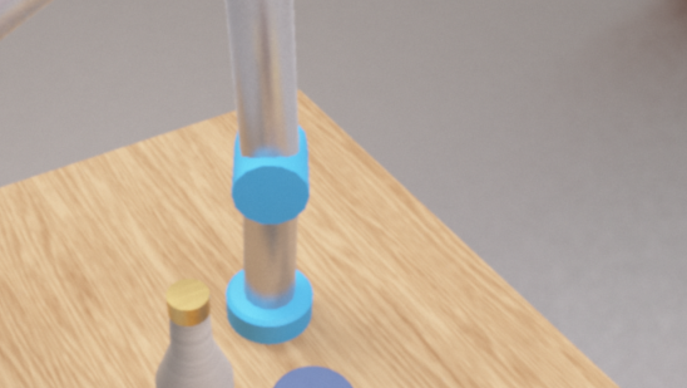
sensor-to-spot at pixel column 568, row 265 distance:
2102 mm
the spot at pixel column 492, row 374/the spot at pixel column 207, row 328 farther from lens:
the spot at pixel column 492, row 374
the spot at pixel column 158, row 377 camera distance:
664 mm
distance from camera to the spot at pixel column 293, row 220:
811 mm
